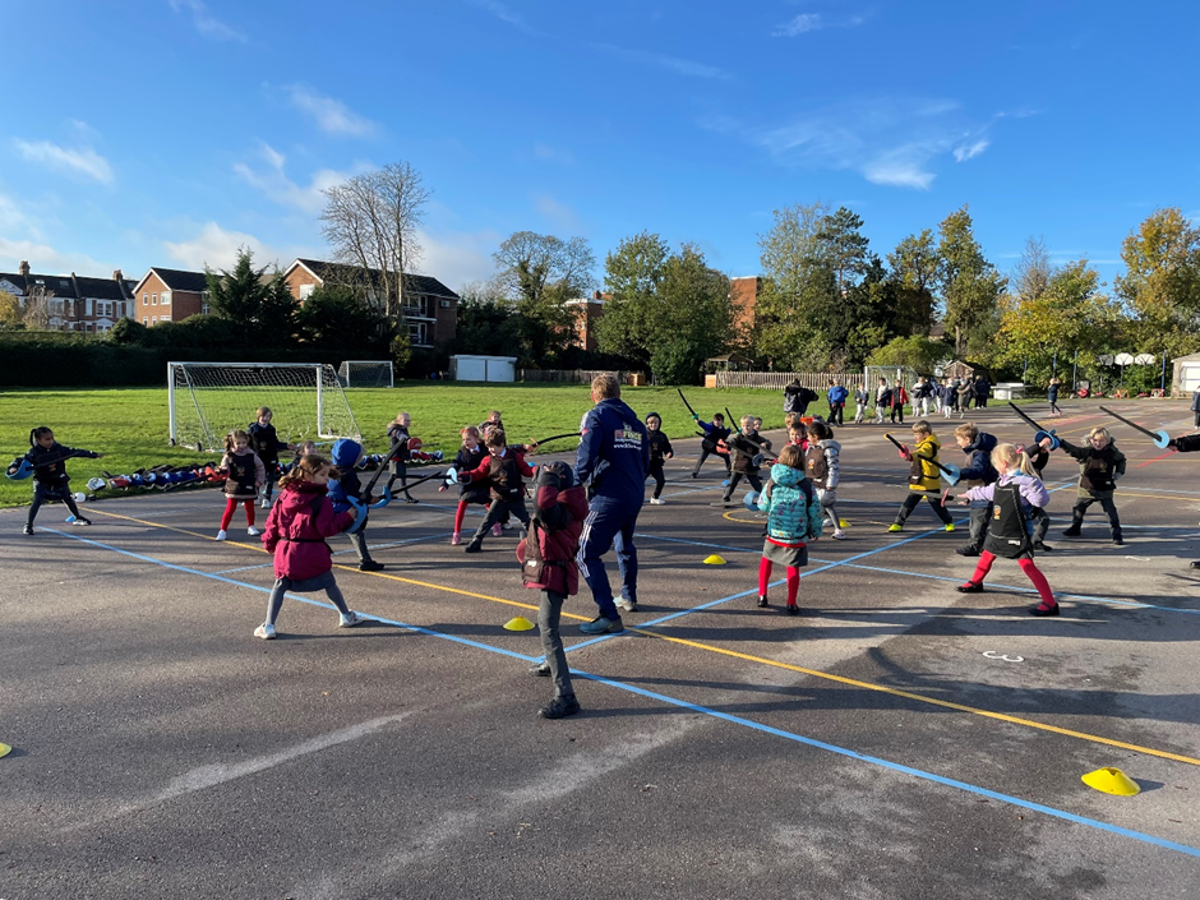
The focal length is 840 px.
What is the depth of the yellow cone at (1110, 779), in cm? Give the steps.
Opposite edges: (1083, 775), (1140, 789)
Actual size: about 31.1 cm
Size in the image = sqrt((1140 - 1083)^2 + (789 - 775)^2) = 59 px
Depth = focal length * actual size / size in the image = 840 * 31.1 / 59 = 442.8 cm
